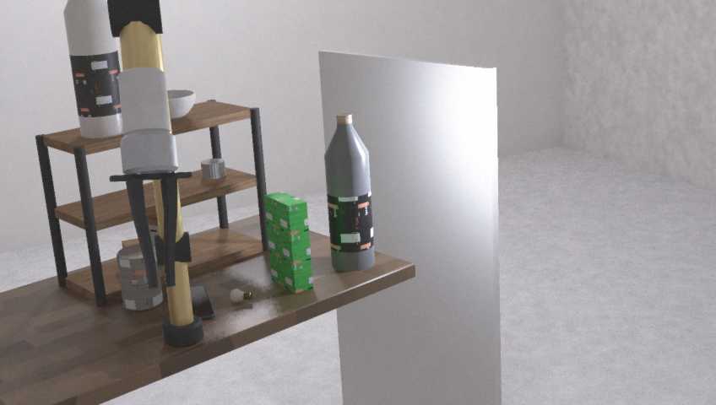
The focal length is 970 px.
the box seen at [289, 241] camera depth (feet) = 6.0
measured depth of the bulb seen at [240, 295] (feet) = 6.0
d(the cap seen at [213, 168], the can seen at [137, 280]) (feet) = 1.2
